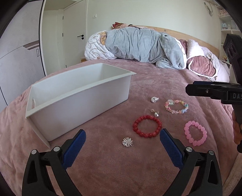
Hey, which is nearer the camera, the room door at (74, 41) or the white bin at (79, 96)?
=> The white bin
What's the actual width across the silver starburst brooch at (127, 141)?
=> Roughly 19 mm
What is the distance between the room door at (74, 41) and the silver charm at (154, 99), measured point to point?
=> Roughly 2270 mm
I'd like the distance from the camera to the silver charm at (154, 99).
=> Roughly 292 mm
